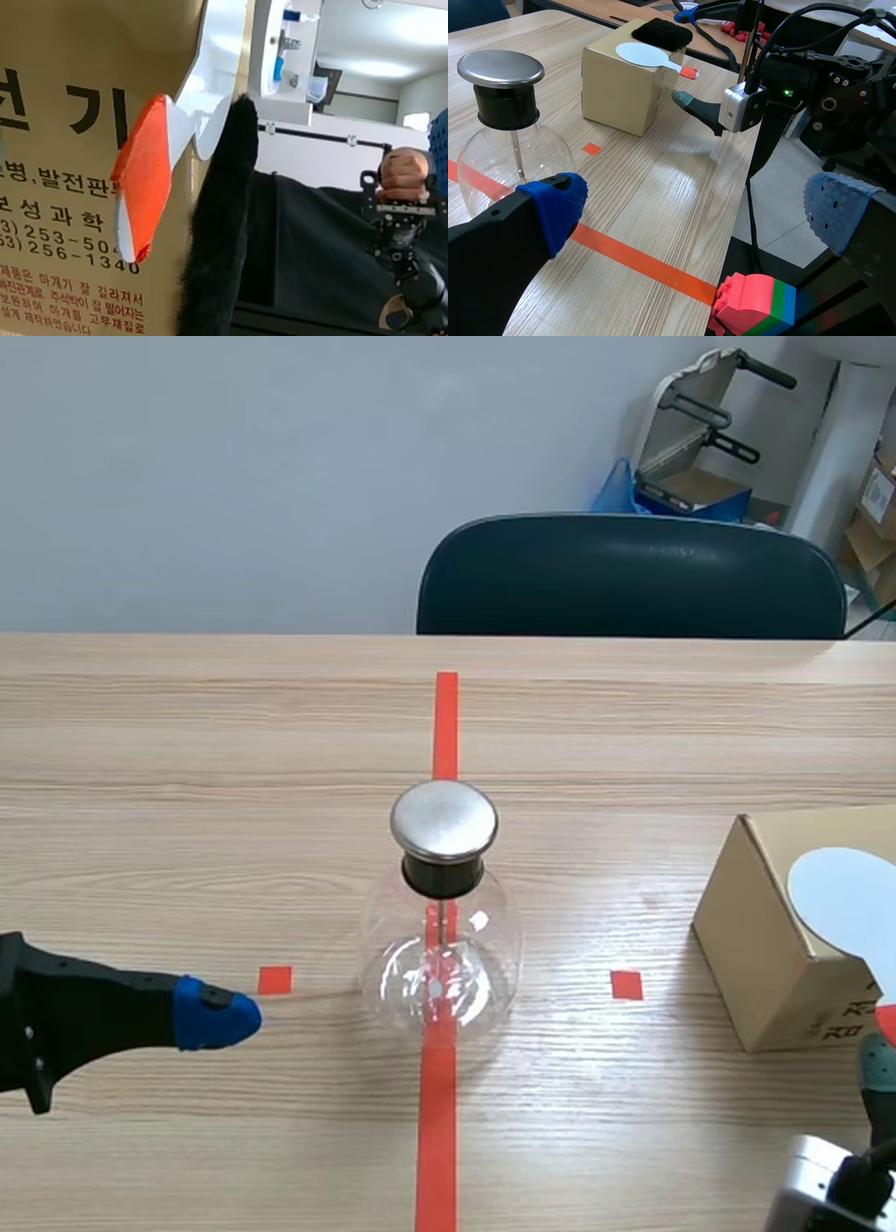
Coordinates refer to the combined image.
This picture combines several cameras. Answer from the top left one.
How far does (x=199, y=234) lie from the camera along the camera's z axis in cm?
16.9

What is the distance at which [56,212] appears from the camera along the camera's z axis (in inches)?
7.01

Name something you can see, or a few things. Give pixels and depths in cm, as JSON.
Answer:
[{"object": "red handle", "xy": [147, 179], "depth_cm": 10.1}]

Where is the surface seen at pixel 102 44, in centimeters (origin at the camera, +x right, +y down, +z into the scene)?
(-2.9, -3.0, 12.8)

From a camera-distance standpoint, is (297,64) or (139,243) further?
(297,64)

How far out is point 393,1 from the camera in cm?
260.4

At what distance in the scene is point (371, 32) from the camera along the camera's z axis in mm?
2759

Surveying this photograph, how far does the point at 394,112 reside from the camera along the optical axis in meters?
2.97

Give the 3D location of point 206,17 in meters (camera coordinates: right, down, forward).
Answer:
(-0.004, -0.035, 0.121)

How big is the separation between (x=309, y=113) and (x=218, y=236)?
2.26m

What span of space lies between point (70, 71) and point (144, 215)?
5.2 centimetres

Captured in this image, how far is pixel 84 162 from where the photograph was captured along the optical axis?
0.16 m

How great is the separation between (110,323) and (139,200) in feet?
0.43

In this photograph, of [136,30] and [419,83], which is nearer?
[136,30]

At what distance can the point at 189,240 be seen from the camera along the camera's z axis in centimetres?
17.1

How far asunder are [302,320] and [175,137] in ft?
2.57

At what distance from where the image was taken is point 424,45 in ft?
9.02

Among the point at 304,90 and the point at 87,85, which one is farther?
the point at 304,90
